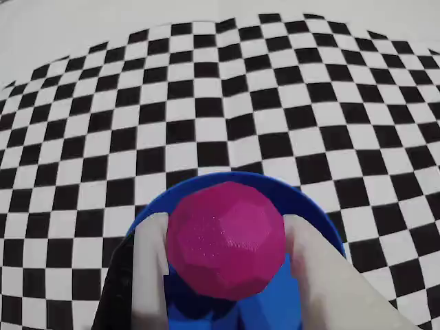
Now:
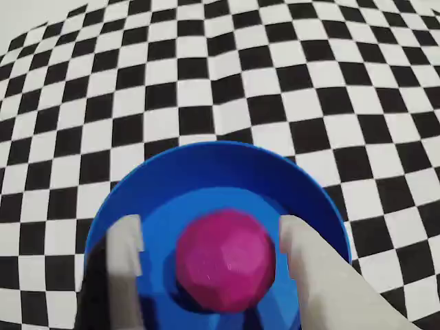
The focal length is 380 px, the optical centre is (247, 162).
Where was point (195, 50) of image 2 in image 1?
[210, 91]
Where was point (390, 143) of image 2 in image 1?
[385, 174]
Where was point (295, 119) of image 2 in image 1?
[301, 154]
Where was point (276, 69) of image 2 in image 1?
[284, 109]
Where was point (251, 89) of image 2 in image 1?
[262, 127]
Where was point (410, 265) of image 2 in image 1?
[403, 280]
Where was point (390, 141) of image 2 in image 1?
[386, 172]
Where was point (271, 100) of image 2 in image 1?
[279, 137]
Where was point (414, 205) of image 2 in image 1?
[406, 228]
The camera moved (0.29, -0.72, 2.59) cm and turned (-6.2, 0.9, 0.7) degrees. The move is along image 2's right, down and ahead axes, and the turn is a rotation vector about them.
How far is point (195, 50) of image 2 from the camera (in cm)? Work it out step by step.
In image 1: (210, 91)
Lens distortion: too large to triangulate
Depth by eye: about 23.8 cm
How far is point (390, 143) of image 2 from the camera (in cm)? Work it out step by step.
In image 1: (385, 174)
Lens distortion: too large to triangulate
Depth by eye: about 20.3 cm
